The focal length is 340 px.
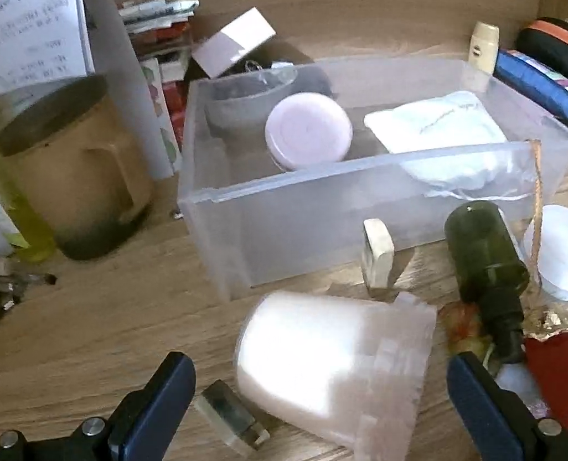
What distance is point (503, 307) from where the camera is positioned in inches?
5.32

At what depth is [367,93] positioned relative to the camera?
0.287m

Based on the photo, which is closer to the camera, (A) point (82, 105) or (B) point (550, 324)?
(B) point (550, 324)

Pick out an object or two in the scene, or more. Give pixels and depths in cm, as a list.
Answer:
- tipped white plastic cup [332,371]: 10.2 cm
- pink jar [309,130]: 23.3 cm

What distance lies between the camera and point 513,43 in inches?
14.99

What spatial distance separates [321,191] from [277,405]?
0.094 meters

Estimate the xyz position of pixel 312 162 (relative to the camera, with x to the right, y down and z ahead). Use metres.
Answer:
(0.019, -0.046, 0.228)

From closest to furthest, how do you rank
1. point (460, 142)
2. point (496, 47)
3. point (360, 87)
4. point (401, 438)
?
point (401, 438)
point (460, 142)
point (360, 87)
point (496, 47)

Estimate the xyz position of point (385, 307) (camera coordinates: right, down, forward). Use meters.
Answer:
(0.034, 0.026, 0.109)

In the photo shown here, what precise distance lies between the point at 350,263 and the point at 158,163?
7.52 inches

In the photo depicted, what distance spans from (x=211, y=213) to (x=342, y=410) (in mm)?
95

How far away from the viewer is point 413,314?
0.331 ft

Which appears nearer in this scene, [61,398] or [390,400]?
[390,400]

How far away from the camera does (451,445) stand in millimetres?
118

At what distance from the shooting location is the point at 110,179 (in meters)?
0.202

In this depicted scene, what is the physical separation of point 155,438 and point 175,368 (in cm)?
2.3

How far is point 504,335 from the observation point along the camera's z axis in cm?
12.9

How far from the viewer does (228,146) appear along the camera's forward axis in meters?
0.297
